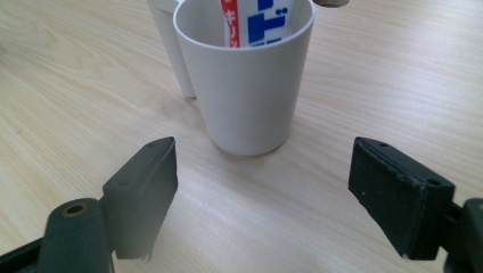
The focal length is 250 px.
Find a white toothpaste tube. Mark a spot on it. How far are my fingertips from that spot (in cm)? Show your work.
Where the fingertips would meet: pixel (260, 150), depth ~ 11.2 cm
White toothpaste tube: pixel (259, 18), depth ~ 10.9 cm
Forward = object depth - fingertip depth = 10.9 - 11.2 = -0.3 cm
Right of the fingertips ~ -0.1 cm
Down from the fingertips ~ -5.8 cm
Total distance = sqrt(forward**2 + right**2 + down**2) = sqrt((-0.3)**2 + (-0.1)**2 + (-5.8)**2) = 5.8 cm
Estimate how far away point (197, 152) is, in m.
0.196
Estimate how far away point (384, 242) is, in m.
0.147
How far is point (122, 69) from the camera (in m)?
0.272
